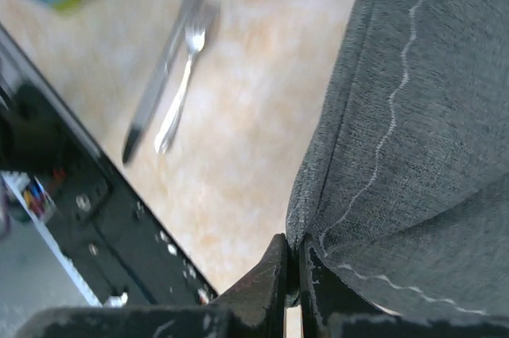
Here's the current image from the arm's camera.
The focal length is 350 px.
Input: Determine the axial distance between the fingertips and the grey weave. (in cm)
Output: 6.1
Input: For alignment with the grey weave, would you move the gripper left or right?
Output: right
